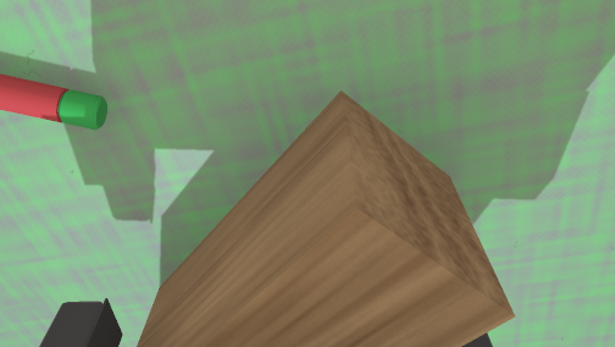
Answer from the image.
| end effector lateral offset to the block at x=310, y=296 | right: 0.012 m |
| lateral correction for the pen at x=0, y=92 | left |
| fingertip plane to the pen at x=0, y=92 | 0.025 m |
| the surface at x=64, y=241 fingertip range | 0.087 m |
